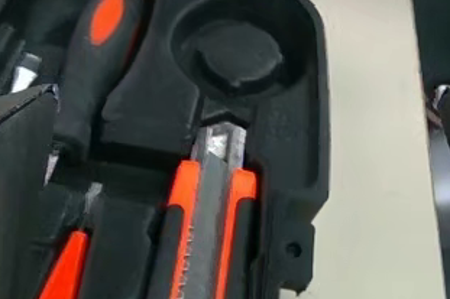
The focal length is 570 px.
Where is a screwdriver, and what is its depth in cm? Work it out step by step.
Location: (103, 39)
Opposite edges: (61, 73), (109, 91)
Span in the image = √((109 − 61)² + (91 − 73)²) = 51 px
Real span ≈ 2.1 cm
Depth = focal length × real span / span in the image = 570 × 2.1 / 51 = 23.5 cm
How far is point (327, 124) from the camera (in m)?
0.21
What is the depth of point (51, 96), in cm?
10.5
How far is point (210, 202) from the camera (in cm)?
19.4
